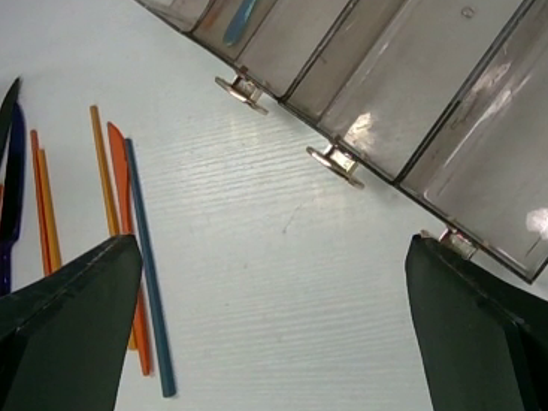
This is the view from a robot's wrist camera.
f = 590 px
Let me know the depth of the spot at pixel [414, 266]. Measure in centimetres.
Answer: 14.2
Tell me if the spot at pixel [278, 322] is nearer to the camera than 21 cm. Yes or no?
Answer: no
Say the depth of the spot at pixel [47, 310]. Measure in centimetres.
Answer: 9.6
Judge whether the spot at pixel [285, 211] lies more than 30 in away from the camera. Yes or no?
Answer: no
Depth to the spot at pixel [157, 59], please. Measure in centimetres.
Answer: 43.8
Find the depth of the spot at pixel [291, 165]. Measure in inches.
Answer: 15.2
